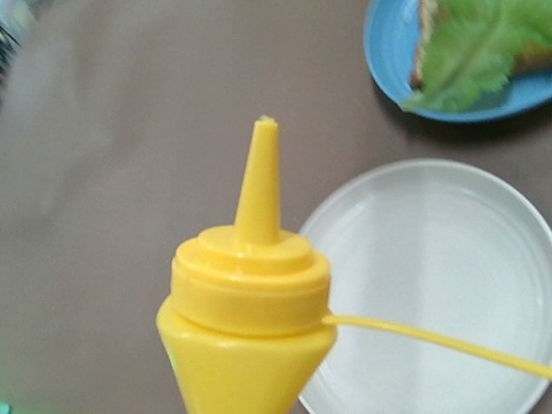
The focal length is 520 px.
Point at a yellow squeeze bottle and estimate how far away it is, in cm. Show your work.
Position in the image: (244, 335)
Endpoints: (170, 360), (322, 322)
Size in the image = sqrt((322 - 170)^2 + (360 - 322)^2) = 157 px
Real size: about 3.6 cm
Distance from the camera = focal length * real size / size in the image = 520 * 3.6 / 157 = 11.9 cm
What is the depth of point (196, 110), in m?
0.547
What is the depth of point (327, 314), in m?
0.127
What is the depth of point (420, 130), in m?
0.393
